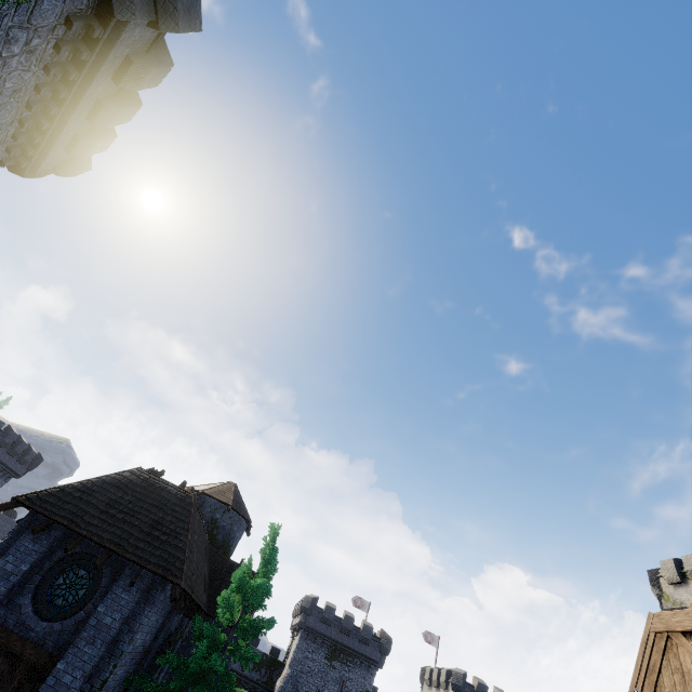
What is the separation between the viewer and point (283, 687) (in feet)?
124

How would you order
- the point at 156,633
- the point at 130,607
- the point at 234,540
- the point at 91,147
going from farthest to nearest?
1. the point at 234,540
2. the point at 91,147
3. the point at 156,633
4. the point at 130,607

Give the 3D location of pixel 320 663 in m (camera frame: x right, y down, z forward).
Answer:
(-2.94, 36.77, 40.09)

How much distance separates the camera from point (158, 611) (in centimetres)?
1280

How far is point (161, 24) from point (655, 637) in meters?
21.2

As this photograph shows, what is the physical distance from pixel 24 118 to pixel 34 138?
3.87 feet

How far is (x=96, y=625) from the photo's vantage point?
1130 centimetres

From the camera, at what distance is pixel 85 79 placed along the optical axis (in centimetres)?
1157

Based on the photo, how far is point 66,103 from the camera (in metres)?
12.2

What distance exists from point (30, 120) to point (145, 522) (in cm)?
1561

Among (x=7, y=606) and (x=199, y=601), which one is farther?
(x=199, y=601)

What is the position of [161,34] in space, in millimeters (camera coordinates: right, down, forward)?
(-6144, -10396, 11531)

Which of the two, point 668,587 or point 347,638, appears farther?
point 347,638

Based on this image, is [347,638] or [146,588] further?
[347,638]

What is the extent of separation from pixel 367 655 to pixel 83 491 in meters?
43.0

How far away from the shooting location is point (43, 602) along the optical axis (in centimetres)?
1169

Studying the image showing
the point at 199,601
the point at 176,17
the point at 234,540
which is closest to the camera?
the point at 176,17

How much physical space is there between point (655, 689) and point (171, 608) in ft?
52.4

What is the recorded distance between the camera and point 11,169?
15.2 m

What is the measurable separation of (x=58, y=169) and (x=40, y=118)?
4261 mm

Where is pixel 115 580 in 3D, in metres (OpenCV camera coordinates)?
(-8.25, 8.36, 12.36)

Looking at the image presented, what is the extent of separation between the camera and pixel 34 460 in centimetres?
4566

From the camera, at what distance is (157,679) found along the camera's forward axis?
17.0 meters
